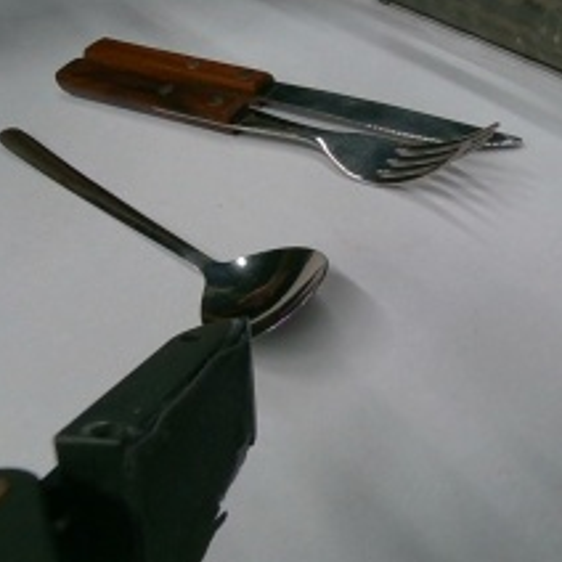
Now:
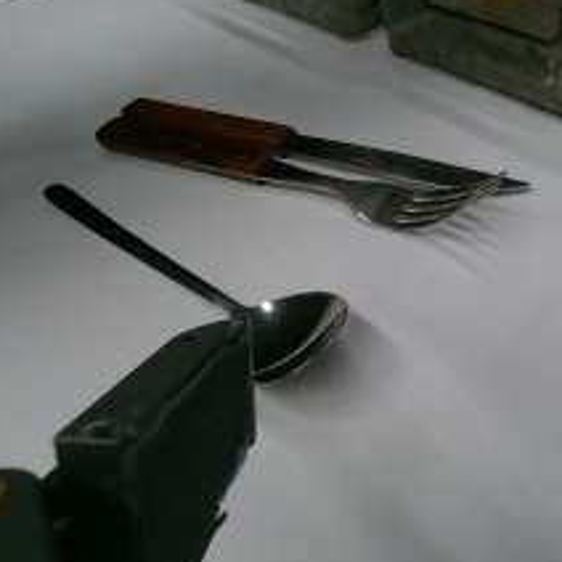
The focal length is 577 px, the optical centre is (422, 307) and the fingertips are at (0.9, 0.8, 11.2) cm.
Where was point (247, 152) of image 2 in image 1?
[221, 99]
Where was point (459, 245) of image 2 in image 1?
[447, 201]
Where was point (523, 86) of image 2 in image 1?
[516, 36]
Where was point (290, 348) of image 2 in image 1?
[265, 305]
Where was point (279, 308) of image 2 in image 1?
[254, 263]
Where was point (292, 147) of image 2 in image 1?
[269, 94]
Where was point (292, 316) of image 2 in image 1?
[268, 272]
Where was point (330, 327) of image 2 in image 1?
[308, 283]
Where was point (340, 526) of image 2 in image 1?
[319, 495]
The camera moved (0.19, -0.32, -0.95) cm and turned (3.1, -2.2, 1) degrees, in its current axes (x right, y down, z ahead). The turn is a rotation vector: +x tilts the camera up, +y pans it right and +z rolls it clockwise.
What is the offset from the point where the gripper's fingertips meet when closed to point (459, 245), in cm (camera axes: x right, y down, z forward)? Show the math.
Same point in image 1: (447, 201)
Lens distortion: small
With the camera's turn undone = (447, 201) rotated by (-3.1, 2.2, -1) degrees = (467, 232)
Shift in y = 232 - 245 = -13 px
Pixels from centre = 232 - 307 = -75 px
Depth = (focal length * move down - pixels from centre * move ahead) / shift = (577 * (-0.32) - (-75) * (-0.95)) / (-13) = (-184.64 - 71.25) / (-13) = -255.89 / (-13) = 19.7 cm
Right of the camera = (x - centre x) * depth / focal length = (459 - 422) * 19.7 / 577 = 1.3 cm
Down from the camera = (y - centre y) * depth / focal length = (245 - 307) * 19.7 / 577 = -2.1 cm
From the fingertips = (right, down, depth) - fingertips = (1.3, -2.1, 19.7) - (0.9, 0.8, 11.2) = (0.4, -2.9, 8.5) cm
Would the fingertips close on that exact spot? no
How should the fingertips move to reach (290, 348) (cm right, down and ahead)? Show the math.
Same point in image 1: (265, 305)
Lens distortion: small
With the camera's turn undone = (265, 305) rotated by (-3.1, 2.2, -1) degrees = (289, 339)
Shift in y = 339 - 348 = -9 px, too small to triangulate
Estimated depth: about 16.3 cm
Right of the camera = (x - centre x) * depth / focal length = (290 - 422) * 16.3 / 577 = -3.7 cm
Down from the camera = (y - centre y) * depth / focal length = (348 - 307) * 16.3 / 577 = 1.2 cm
From the fingertips = (right, down, depth) - fingertips = (-3.7, 1.2, 16.3) - (0.9, 0.8, 11.2) = (-4.6, 0.4, 5.1) cm
Would the fingertips close on that exact spot? no
